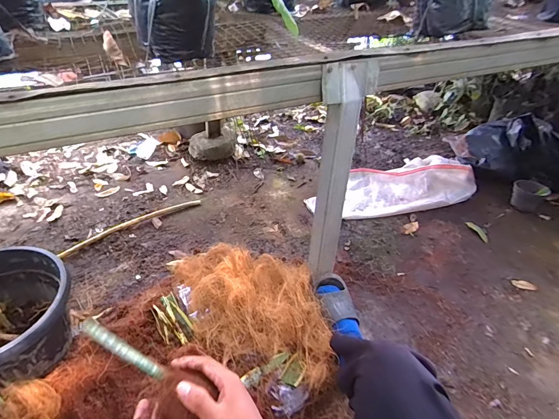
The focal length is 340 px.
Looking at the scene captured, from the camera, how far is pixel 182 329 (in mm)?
910

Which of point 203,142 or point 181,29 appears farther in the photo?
point 203,142

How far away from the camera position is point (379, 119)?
2.19m

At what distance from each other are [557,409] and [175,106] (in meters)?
1.15

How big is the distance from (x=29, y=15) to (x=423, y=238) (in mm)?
1428

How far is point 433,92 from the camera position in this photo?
2.24m

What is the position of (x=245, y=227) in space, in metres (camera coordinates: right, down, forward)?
(-0.138, 0.071, 1.347)

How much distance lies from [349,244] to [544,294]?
2.114 ft

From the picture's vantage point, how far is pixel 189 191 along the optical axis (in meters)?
1.50

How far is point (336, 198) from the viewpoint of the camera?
847 mm

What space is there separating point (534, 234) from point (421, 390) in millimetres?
1317

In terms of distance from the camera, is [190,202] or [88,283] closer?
[88,283]

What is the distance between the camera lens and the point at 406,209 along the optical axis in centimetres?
151.2

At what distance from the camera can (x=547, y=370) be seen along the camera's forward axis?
991 millimetres

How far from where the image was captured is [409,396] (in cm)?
46.4

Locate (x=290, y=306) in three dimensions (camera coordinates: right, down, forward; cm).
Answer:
(2.6, 24.2, 86.1)

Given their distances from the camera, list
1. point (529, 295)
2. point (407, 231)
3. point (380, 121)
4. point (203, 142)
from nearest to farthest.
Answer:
point (529, 295) → point (407, 231) → point (203, 142) → point (380, 121)

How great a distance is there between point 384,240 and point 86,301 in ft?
3.48

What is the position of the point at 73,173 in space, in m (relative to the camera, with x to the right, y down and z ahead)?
(-0.971, -0.172, 1.531)

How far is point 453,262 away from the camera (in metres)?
1.29

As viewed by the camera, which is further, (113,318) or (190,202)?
(190,202)

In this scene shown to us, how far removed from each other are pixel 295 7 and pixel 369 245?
0.88 metres

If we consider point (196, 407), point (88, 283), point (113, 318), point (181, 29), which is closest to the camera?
point (196, 407)
